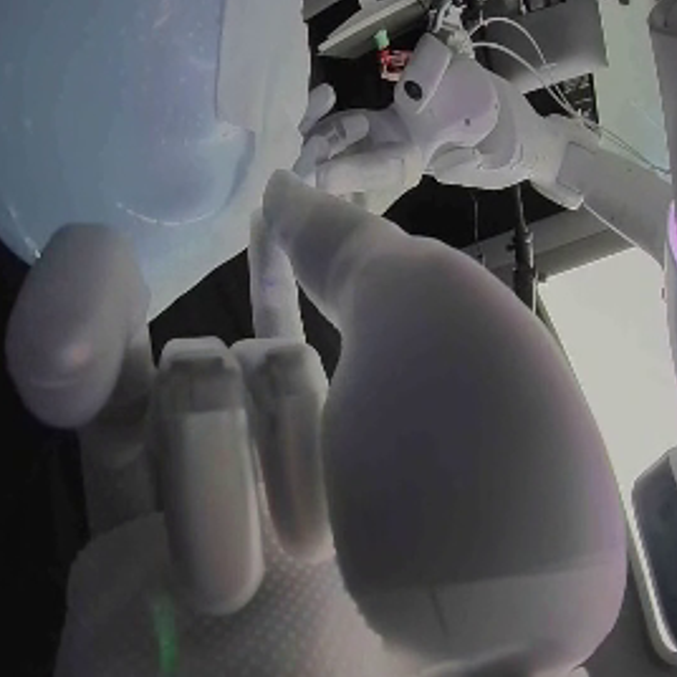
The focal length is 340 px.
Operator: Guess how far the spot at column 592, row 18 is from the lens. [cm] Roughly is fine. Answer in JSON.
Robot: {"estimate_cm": 84}
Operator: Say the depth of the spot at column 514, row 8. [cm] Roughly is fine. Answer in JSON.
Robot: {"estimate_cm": 95}
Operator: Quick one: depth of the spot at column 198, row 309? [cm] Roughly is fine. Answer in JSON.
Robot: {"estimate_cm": 98}
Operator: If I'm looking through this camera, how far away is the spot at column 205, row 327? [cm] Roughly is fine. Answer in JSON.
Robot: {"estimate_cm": 100}
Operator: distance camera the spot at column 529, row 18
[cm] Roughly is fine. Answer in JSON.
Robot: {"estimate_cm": 95}
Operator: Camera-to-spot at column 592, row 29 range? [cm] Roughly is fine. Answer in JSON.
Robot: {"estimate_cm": 86}
